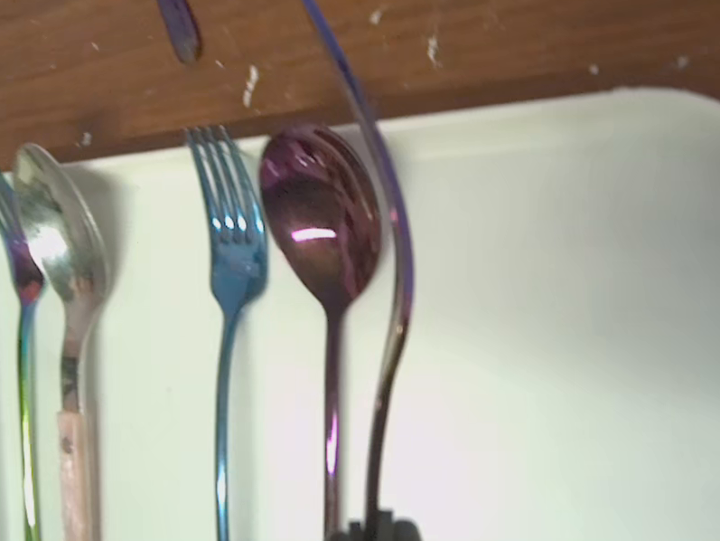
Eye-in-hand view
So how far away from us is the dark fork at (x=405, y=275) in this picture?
Somewhere near 0.185 m.
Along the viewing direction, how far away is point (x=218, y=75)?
Roughly 0.212 m from the viewpoint.
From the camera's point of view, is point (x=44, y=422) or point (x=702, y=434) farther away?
Point (x=44, y=422) is the more distant one.
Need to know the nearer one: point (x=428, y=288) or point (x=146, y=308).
Point (x=428, y=288) is closer to the camera.
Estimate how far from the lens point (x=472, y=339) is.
I'd say 0.181 m.
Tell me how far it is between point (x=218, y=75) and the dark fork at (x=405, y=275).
Roughly 0.096 m in a straight line.
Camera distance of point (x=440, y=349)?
Approximately 0.185 m.
